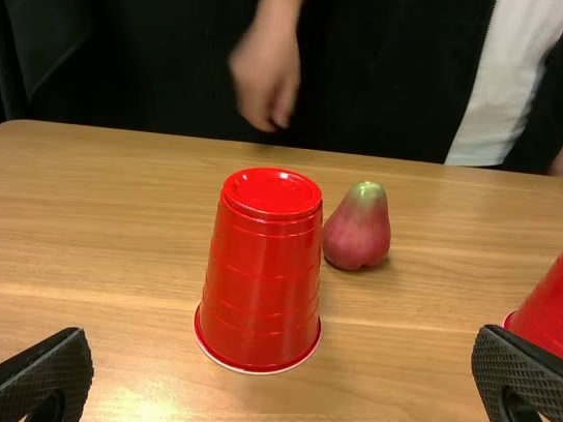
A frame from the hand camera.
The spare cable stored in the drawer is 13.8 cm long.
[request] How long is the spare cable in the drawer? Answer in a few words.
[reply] 13.8 cm long
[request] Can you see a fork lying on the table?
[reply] No, there is no fork on the table.
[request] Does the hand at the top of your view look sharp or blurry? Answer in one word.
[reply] Blurry
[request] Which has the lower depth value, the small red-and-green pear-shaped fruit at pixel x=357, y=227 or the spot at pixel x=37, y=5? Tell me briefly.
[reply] It looks like the small red-and-green pear-shaped fruit at pixel x=357, y=227 is nearer.
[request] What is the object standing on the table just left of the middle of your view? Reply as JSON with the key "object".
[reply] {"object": "upside-down red cup"}
